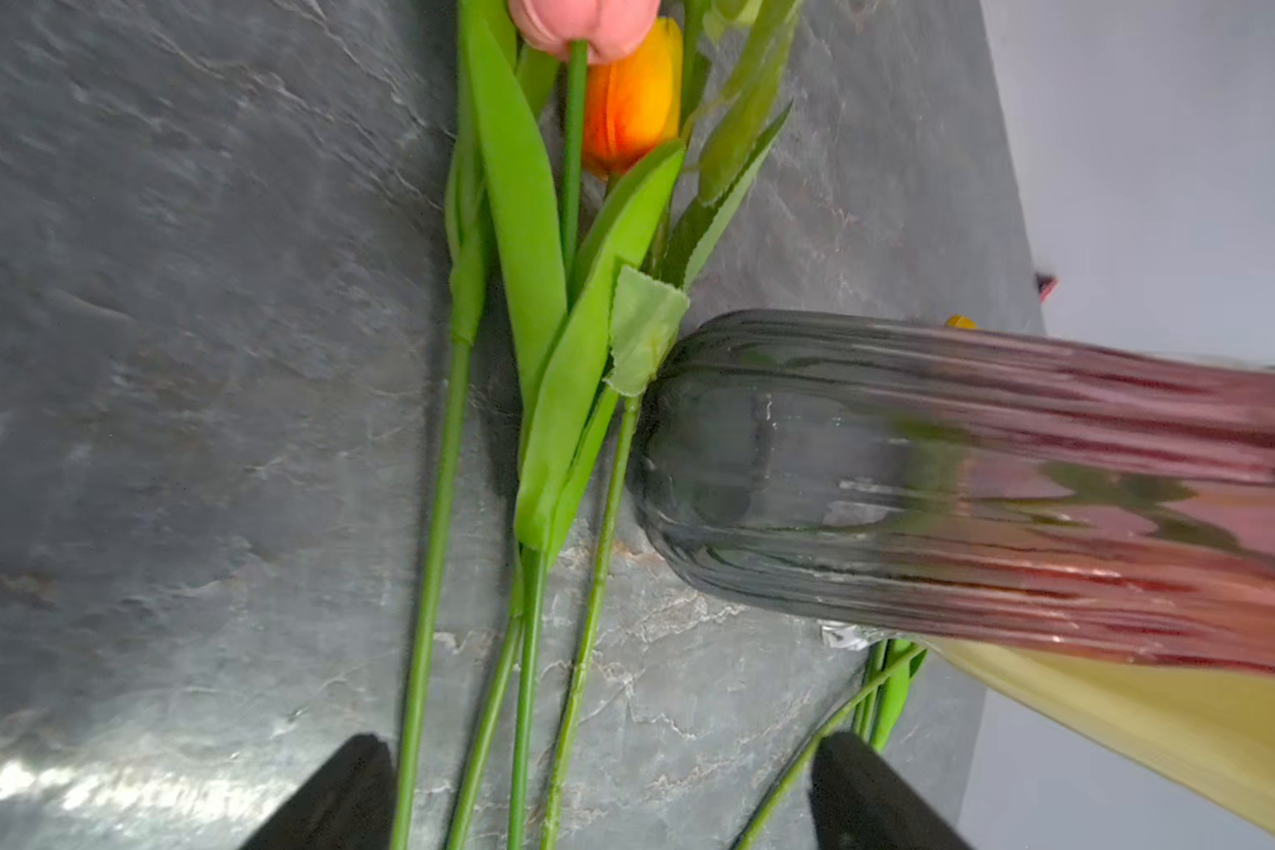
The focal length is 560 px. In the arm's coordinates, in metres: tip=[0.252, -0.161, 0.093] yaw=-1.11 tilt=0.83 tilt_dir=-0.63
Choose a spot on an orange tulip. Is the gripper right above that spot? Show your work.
Orange tulip: at (630, 95)
Where the gripper would land: (392, 619)
Error right in the image ≈ 0.056 m
Error up in the image ≈ 0.132 m
Image right, in the arm's axes = (cos(yaw), sin(yaw)) = (cos(-1.11), sin(-1.11)) = (0.445, -0.896)
Image up, in the arm's axes = (-sin(yaw), cos(yaw)) = (0.896, 0.445)
Move = error right * image right + error up * image up = 0.056 * (0.445, -0.896) + 0.132 * (0.896, 0.445) = (0.143, 0.009) m
Target = tip + move = (0.252, -0.161) + (0.143, 0.009) = (0.395, -0.152) m
Distance to move = sqrt(0.143^2 + 0.009^2) = 0.143 m
Lined up (within 0.02 m)? 0.143 >= 0.02, so no
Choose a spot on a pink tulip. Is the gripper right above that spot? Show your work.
Pink tulip: at (582, 0)
Where the gripper would land: (392, 619)
Error right in the image ≈ 0.031 m
Error up in the image ≈ 0.140 m
Image right, in the arm's axes = (cos(yaw), sin(yaw)) = (cos(-1.11), sin(-1.11)) = (0.445, -0.896)
Image up, in the arm's axes = (-sin(yaw), cos(yaw)) = (0.896, 0.445)
Move = error right * image right + error up * image up = 0.031 * (0.445, -0.896) + 0.140 * (0.896, 0.445) = (0.139, 0.035) m
Target = tip + move = (0.252, -0.161) + (0.139, 0.035) = (0.391, -0.126) m
Distance to move = sqrt(0.139^2 + 0.035^2) = 0.143 m
Lined up (within 0.02 m)? 0.143 >= 0.02, so no
